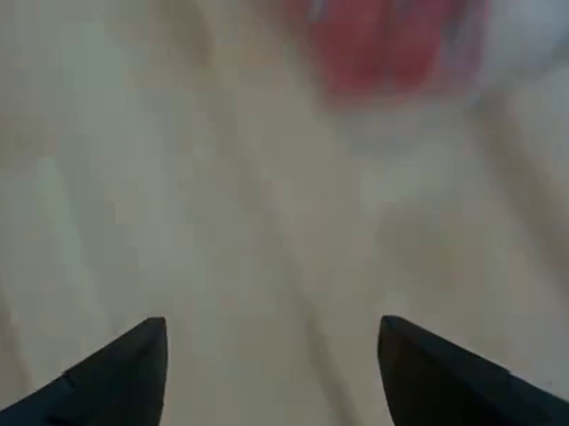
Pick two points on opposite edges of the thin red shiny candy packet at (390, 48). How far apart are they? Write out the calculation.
True size ≈ 9.3 cm
Edges: (313, 48), (482, 48)
Apparent size = 482 - 313 = 169 px
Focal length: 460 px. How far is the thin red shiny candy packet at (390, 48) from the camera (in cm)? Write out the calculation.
Depth = focal length * true size / apparent size = 460 * 9.3 / 169 = 25.3 cm
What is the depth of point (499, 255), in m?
0.230
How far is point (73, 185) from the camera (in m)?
0.226
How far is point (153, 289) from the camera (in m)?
0.220
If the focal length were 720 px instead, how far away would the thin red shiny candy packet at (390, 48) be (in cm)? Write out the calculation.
Depth = focal length * true size / apparent size = 720 * 9.3 / 169 = 39.6 cm
